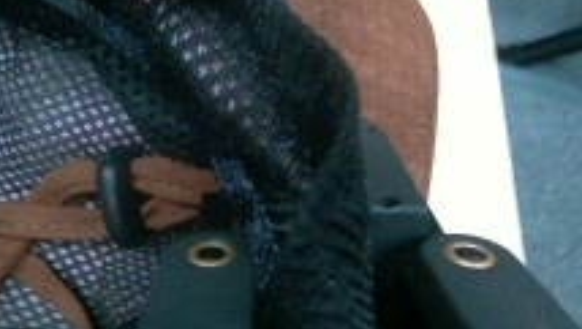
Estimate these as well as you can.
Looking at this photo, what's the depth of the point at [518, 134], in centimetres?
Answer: 121.3 centimetres
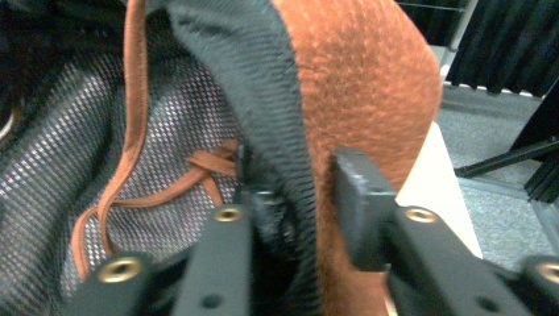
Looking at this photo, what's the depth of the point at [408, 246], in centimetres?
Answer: 6.3 centimetres
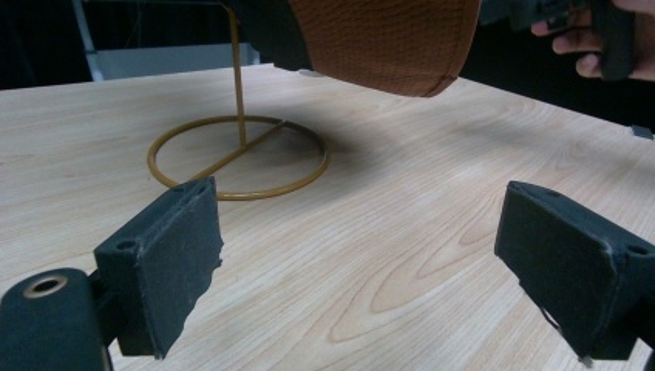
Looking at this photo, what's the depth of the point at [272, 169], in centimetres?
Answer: 29.2 centimetres
